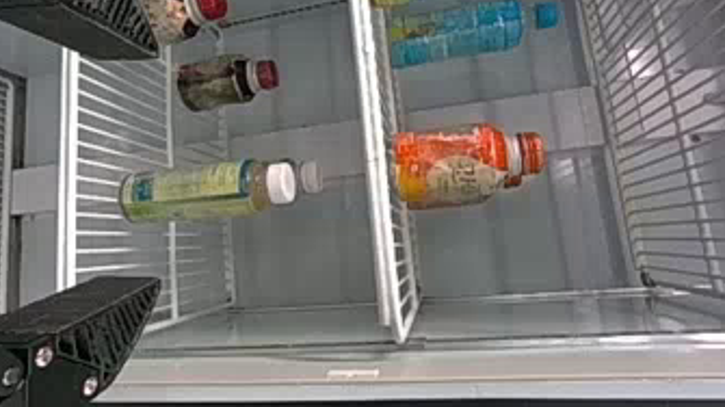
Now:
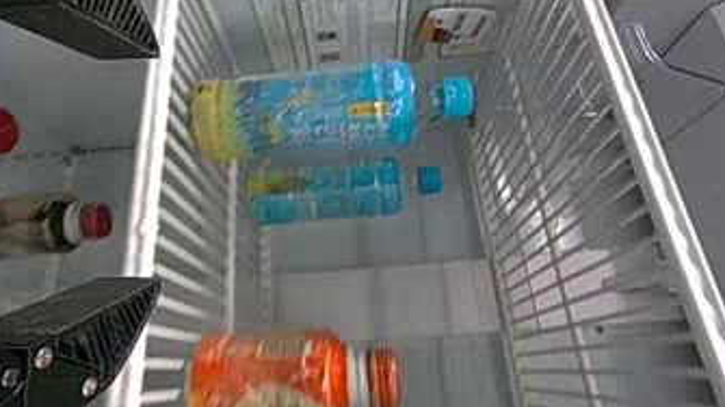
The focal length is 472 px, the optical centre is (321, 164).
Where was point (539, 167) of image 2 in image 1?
out of view
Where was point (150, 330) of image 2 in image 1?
[376, 118]
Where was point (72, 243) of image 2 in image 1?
[253, 93]
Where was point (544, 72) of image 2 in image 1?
out of view
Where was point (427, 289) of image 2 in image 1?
[538, 114]
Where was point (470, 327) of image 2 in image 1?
[576, 143]
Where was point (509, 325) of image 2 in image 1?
[612, 137]
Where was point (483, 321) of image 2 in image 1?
[588, 138]
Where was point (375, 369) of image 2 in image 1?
[526, 144]
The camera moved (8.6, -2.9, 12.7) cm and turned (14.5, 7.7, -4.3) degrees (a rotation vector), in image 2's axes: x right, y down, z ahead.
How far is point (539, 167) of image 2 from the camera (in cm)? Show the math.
Same point in image 1: out of view, so can't triangulate
Depth by eye ≈ 41.7 cm
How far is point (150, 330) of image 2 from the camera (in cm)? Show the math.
Same point in image 1: (376, 118)
Lens distortion: small
Without the rotation = (376, 118) rotated by (-14.5, -7.7, 4.3) degrees = (311, 240)
Disparity in x = 311 - 150 = 161 px
Pixels from centre = 311 - 321 = -10 px
Depth = (focal length * move right - pixels from centre * move ahead) / disparity = (472 * 8.6 - (-10) * 12.7) / 161 = (4059.2 - (-127)) / 161 = 4186.2 / 161 = 26.0 cm
